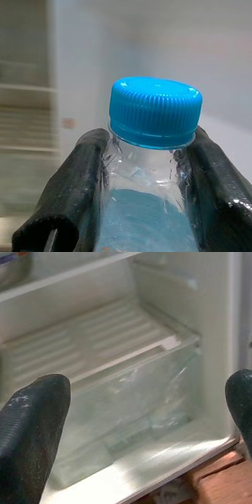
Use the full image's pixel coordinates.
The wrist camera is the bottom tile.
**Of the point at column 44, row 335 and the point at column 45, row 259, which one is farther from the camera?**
The point at column 44, row 335

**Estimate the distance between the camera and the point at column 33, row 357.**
515 millimetres

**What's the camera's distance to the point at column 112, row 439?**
542 millimetres

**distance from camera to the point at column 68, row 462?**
526 millimetres

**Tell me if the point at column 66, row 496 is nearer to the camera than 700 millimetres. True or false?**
True

